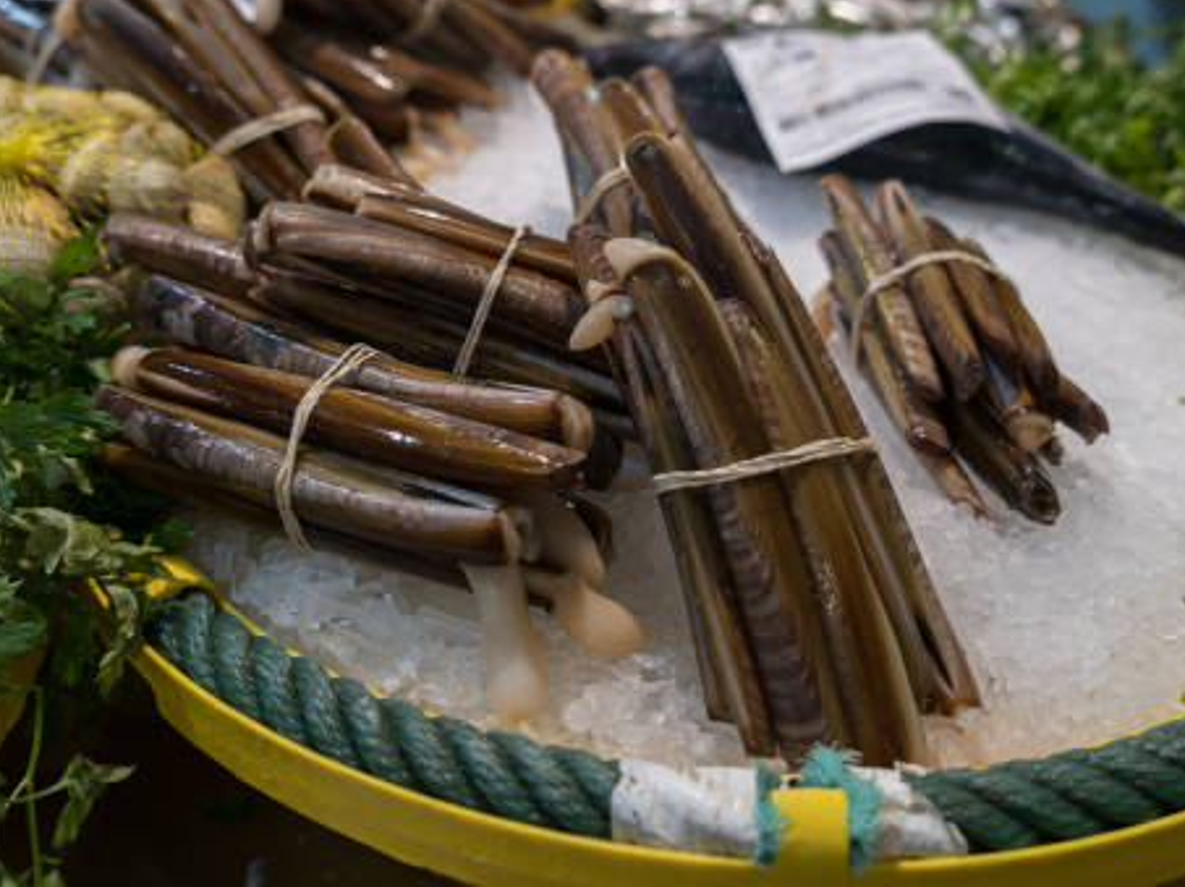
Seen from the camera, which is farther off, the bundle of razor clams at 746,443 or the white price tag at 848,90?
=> The white price tag
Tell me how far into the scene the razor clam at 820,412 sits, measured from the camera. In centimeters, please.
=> 30.2 cm
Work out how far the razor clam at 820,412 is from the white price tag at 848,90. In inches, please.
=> 8.7 in
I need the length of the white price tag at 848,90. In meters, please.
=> 0.094 m
